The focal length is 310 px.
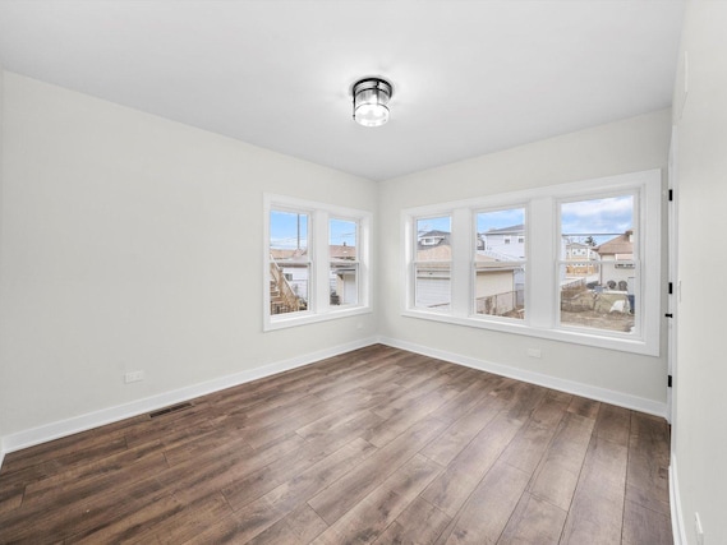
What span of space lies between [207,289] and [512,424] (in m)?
3.16

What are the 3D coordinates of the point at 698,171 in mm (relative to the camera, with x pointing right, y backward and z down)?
(1367, -1241, -412)

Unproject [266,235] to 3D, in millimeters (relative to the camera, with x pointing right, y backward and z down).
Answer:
(-1153, -3650, -442)

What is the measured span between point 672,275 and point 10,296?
4902mm

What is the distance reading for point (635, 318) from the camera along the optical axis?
294 cm

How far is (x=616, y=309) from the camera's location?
307 cm

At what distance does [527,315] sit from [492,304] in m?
0.50

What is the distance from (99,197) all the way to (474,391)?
12.9 feet

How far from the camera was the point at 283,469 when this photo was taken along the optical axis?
6.72 feet

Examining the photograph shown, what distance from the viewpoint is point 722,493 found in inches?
33.1

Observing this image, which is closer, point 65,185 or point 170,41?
point 170,41

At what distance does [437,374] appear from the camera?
372 cm

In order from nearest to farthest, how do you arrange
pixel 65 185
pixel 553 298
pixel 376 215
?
pixel 65 185, pixel 553 298, pixel 376 215

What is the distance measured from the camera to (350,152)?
3.78 meters

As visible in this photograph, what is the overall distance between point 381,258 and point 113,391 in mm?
3674

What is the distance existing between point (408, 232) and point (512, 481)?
3.42m

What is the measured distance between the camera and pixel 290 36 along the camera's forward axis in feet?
6.18

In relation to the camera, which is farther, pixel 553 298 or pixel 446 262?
pixel 446 262

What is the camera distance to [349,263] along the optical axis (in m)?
4.86

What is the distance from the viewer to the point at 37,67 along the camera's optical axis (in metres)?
2.19

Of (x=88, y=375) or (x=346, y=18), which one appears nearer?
(x=346, y=18)

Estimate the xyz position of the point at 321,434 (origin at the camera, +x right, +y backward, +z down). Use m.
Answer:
(-0.34, -2.45, 1.30)

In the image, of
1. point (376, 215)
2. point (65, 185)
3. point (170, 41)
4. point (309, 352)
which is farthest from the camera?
point (376, 215)
